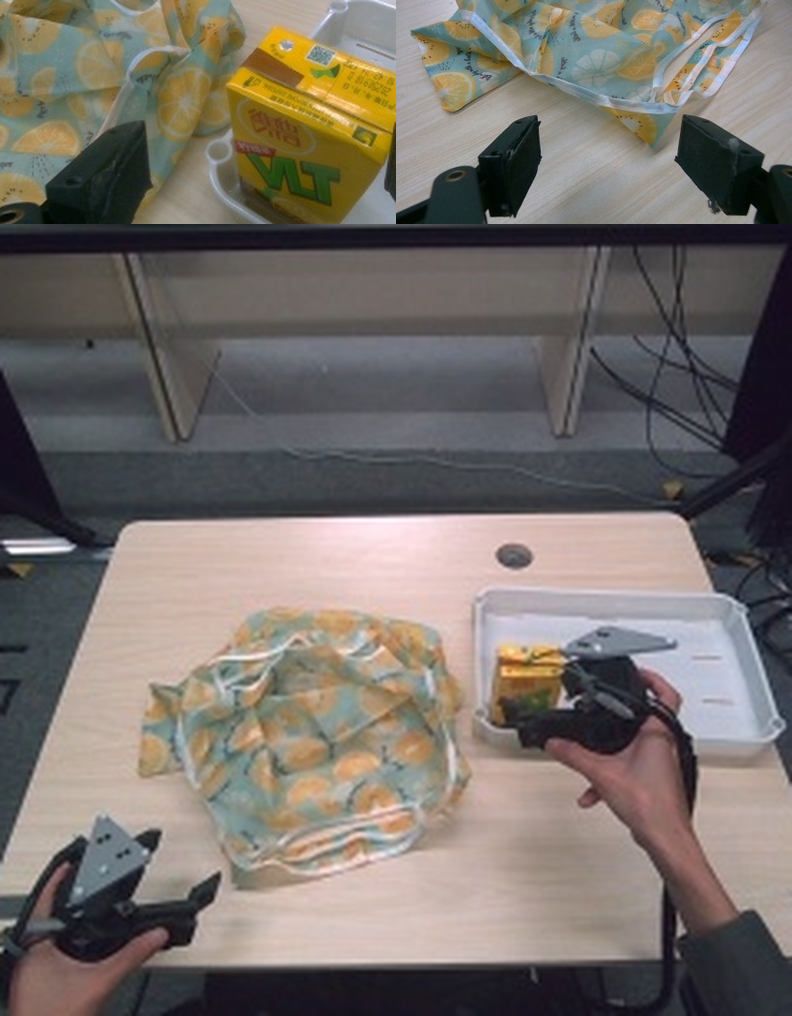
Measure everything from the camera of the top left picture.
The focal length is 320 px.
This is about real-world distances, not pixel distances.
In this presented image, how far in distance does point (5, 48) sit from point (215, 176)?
0.234 metres

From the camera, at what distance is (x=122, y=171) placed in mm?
79

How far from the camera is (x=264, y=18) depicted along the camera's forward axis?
0.311 metres

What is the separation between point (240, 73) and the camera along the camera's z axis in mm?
126

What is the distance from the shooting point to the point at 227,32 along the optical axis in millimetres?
237

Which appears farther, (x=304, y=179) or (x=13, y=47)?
(x=13, y=47)

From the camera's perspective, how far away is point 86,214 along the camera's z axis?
0.219ft

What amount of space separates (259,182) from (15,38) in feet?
0.710

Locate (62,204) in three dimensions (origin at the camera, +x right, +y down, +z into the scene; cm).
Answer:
(-2.7, 1.8, 6.7)

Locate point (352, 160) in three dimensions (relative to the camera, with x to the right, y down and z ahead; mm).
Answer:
(55, 17, 107)

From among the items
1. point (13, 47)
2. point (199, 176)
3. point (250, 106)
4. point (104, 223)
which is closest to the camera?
point (104, 223)

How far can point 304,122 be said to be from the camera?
0.110 metres

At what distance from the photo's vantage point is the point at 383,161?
90 millimetres

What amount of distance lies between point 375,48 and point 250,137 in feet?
0.618

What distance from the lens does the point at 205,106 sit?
23.2 centimetres

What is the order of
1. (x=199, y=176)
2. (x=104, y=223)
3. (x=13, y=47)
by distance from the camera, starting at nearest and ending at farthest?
(x=104, y=223), (x=199, y=176), (x=13, y=47)

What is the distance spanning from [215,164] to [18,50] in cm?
17.9

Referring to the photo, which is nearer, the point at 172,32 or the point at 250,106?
the point at 250,106

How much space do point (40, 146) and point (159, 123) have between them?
4.14 inches

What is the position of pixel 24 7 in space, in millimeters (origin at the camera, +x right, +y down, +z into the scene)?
(-156, -94, 309)

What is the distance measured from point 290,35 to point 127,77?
0.090 metres

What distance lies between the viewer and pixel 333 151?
0.111m

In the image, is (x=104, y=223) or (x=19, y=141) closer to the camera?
(x=104, y=223)
